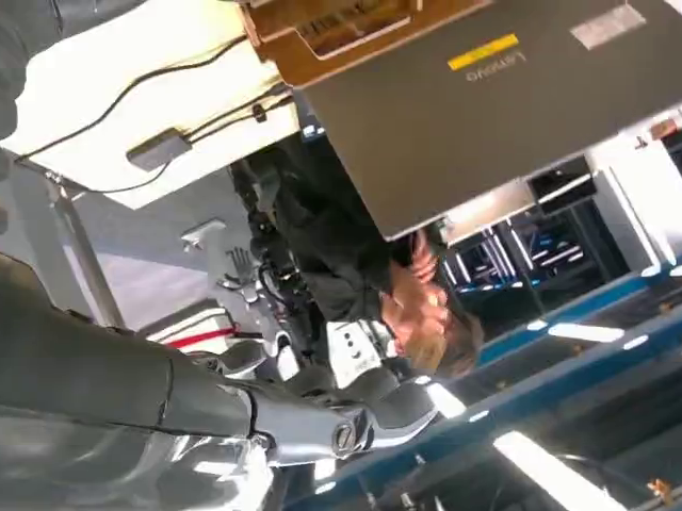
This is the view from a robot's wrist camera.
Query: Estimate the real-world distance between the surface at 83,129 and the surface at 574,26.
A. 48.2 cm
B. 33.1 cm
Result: A
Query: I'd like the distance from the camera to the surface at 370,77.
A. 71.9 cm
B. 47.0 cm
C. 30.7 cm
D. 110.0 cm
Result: B
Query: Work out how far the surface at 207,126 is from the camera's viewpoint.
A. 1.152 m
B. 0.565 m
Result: B
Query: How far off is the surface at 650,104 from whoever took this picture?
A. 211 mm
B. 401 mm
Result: B
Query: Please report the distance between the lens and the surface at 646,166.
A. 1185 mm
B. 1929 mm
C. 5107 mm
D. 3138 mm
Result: C
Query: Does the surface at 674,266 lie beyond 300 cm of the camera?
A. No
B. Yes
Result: B
